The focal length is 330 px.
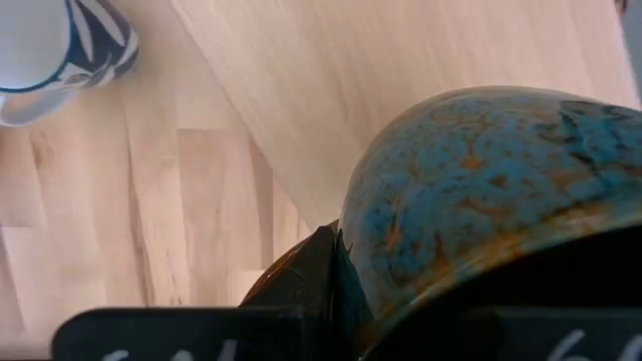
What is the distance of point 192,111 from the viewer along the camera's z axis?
310 millimetres

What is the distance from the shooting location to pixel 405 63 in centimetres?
17.1

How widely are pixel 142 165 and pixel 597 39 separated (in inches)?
14.25

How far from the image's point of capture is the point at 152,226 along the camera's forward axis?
0.336 metres

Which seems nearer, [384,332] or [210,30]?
[384,332]

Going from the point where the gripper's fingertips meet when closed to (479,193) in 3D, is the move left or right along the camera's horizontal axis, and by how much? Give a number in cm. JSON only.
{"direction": "right", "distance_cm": 2.2}

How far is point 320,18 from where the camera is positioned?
0.163 meters

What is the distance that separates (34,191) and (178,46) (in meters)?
0.205

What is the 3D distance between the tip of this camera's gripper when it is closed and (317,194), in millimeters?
80

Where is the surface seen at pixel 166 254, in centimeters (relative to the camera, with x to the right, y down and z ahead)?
(-16.2, 7.6, 34.5)

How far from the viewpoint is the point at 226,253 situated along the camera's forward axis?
349 mm

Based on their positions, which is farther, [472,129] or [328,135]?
[328,135]

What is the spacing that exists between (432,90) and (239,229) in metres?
0.243

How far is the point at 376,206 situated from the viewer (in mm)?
83

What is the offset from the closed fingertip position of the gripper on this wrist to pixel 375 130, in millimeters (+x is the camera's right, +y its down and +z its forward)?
(21, -47, 70)

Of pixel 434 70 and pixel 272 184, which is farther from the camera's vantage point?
pixel 272 184

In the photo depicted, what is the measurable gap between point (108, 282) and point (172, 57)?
0.247m

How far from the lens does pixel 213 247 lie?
0.346 m

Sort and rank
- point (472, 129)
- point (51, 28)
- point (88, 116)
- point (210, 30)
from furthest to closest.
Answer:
1. point (88, 116)
2. point (51, 28)
3. point (210, 30)
4. point (472, 129)

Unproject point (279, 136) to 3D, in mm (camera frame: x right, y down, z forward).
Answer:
(-21, -25, 177)

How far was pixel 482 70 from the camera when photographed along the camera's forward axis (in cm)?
17.5

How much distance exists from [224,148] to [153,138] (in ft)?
0.222

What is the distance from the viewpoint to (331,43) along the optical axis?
0.166 metres

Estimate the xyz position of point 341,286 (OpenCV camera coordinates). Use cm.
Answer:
(0.6, 2.5, 7.9)

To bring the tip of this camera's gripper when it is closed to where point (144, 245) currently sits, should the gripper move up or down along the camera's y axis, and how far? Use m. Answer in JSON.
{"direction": "down", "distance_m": 0.047}

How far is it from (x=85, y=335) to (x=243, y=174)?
299mm

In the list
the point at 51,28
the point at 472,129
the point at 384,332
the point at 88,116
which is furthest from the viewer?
the point at 88,116
